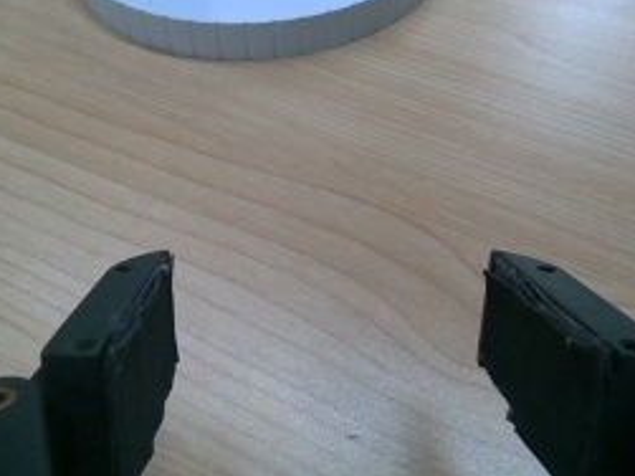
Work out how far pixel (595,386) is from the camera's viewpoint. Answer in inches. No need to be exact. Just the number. 3
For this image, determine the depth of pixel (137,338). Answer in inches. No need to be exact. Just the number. 3
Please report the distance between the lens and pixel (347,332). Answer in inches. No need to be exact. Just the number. 6
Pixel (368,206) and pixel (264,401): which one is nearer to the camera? pixel (264,401)
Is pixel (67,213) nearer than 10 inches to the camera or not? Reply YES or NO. YES.
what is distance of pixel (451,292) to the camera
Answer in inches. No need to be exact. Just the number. 6
